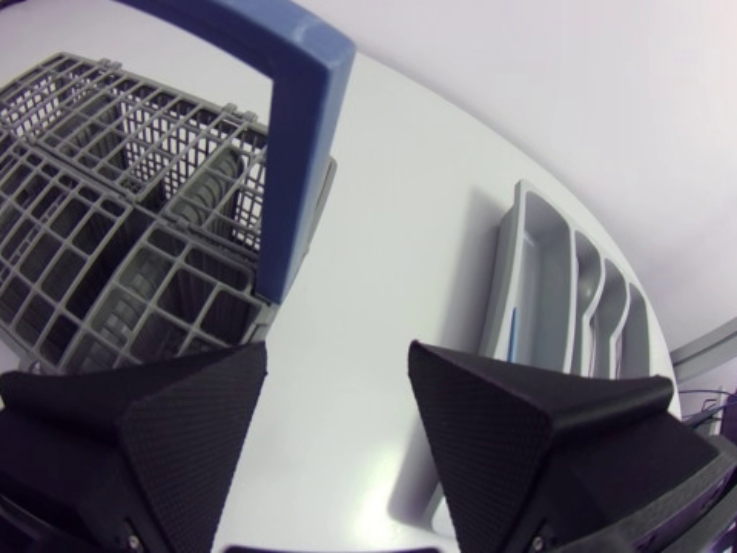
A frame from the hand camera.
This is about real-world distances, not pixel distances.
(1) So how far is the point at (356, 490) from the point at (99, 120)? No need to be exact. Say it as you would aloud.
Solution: Eleven inches.
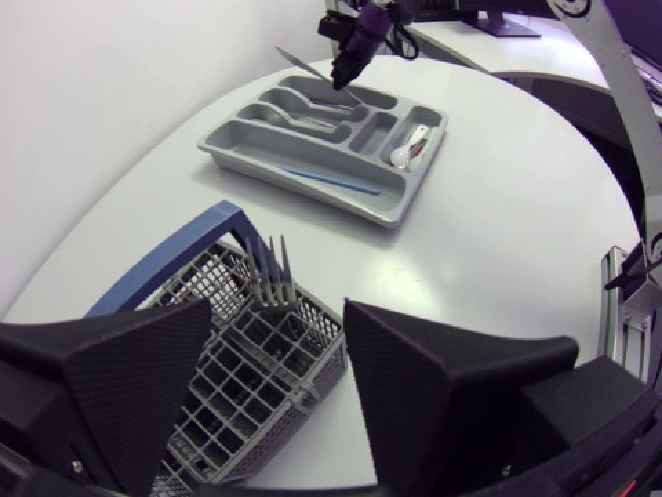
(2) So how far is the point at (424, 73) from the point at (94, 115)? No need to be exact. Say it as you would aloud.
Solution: Thirty inches.
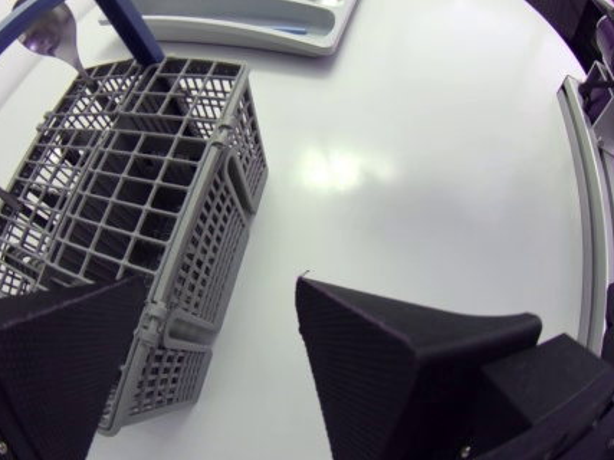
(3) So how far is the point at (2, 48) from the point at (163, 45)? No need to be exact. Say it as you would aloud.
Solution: Fifteen inches.
